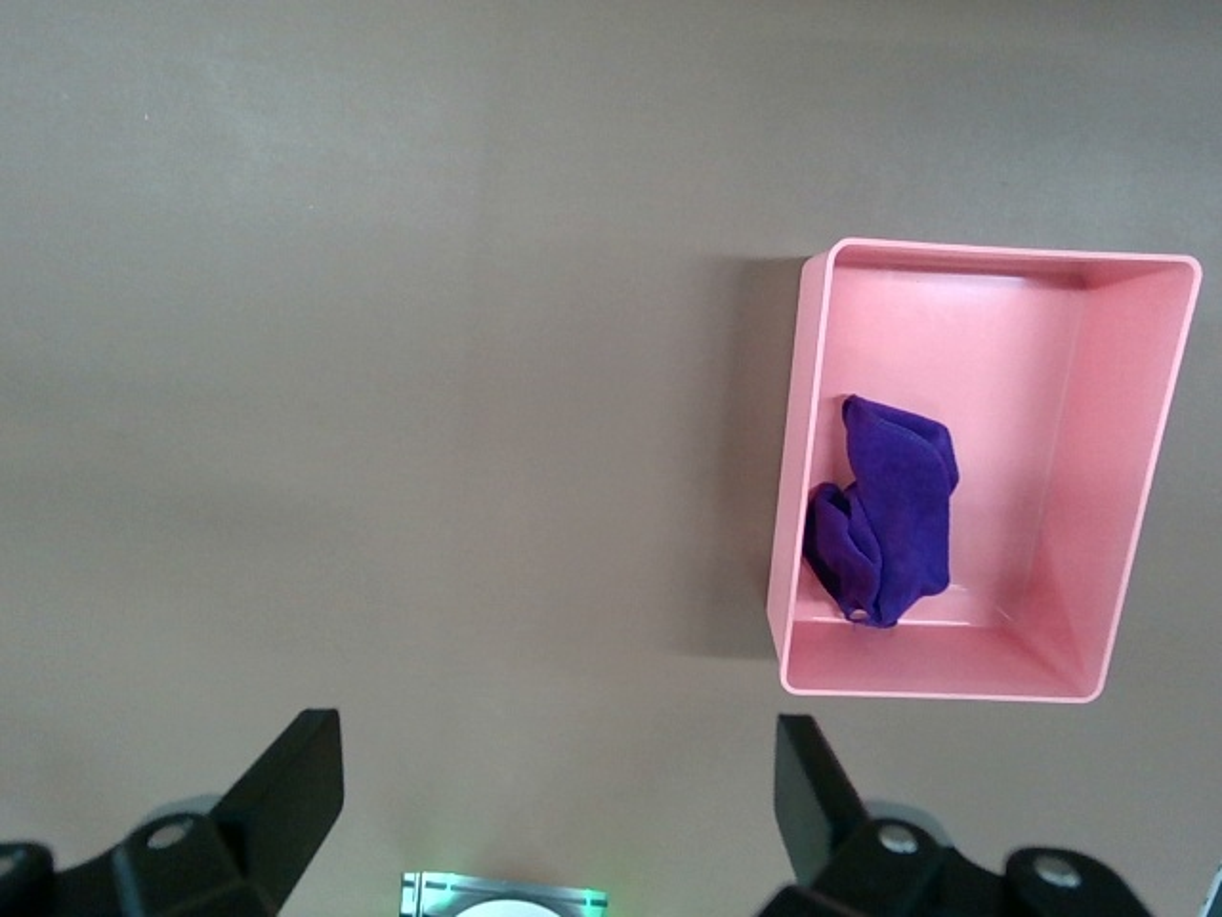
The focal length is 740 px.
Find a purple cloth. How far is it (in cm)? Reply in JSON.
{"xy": [875, 545], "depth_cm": 55.5}
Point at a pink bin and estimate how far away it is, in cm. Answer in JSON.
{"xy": [1041, 354], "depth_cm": 58.1}
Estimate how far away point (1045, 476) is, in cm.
60.5
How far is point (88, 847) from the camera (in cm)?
69.1
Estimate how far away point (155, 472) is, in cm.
59.8
